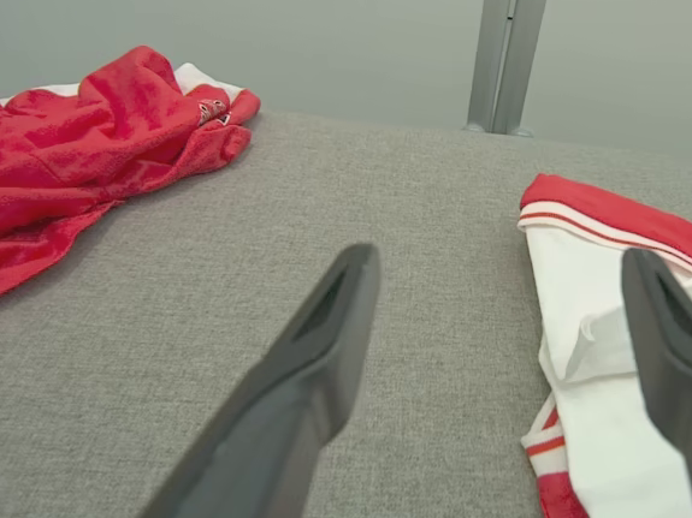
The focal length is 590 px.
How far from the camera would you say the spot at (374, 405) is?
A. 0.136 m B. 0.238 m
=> B
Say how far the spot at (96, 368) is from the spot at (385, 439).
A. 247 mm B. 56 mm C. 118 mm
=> C
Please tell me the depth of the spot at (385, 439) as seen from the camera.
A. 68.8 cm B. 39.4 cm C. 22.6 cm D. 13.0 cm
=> C
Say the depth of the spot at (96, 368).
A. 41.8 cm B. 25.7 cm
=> B
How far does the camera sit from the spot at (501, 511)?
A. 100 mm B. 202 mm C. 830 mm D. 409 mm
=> B
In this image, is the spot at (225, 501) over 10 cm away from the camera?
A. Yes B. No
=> B
